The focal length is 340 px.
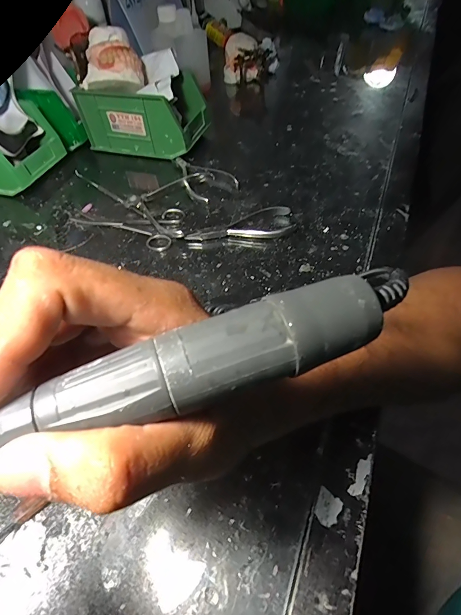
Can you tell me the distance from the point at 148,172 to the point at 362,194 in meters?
0.334

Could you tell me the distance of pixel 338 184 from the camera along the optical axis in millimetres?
457

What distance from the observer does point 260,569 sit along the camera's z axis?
204 mm

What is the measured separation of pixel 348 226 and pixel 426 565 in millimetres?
377

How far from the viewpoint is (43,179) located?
1.649 ft

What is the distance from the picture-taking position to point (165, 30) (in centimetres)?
62.3

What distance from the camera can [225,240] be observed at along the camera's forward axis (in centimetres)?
39.7

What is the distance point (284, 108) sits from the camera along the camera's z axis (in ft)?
2.044

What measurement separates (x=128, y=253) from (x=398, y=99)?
59.8 cm

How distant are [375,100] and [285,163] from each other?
285mm

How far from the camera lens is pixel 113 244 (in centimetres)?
40.2

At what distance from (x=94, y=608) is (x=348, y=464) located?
17.7 cm

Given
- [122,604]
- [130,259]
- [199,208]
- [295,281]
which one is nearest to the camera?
[122,604]

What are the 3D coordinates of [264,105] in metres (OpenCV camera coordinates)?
(0.073, -0.434, 0.737)

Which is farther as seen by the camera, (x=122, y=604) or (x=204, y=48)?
(x=204, y=48)

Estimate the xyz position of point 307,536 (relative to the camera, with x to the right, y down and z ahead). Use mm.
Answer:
(48, 143, 214)

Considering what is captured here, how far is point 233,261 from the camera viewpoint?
372 millimetres

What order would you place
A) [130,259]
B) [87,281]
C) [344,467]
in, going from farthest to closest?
[130,259]
[344,467]
[87,281]

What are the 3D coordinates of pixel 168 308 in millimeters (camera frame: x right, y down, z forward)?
(-21, 0, 117)

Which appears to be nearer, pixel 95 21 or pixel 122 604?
pixel 122 604

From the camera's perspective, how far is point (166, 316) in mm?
116

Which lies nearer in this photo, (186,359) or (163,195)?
(186,359)

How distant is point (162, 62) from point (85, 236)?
289 mm
